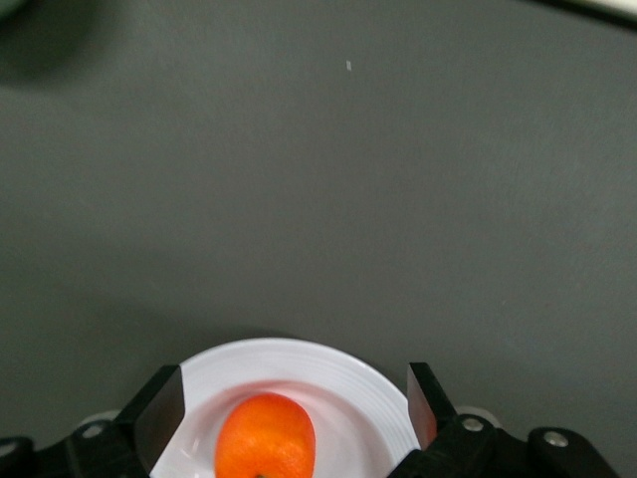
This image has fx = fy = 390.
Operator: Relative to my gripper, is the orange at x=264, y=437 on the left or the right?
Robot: Left
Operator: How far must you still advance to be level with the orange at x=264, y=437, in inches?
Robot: Roughly 2.6 in
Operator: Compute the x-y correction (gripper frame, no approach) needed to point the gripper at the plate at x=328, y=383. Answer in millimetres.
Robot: Right by 15 mm, down by 41 mm
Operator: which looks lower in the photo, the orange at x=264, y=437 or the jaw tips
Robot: The orange at x=264, y=437
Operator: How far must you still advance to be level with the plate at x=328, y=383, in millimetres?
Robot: Roughly 94 mm
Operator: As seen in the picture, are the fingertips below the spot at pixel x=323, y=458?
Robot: No
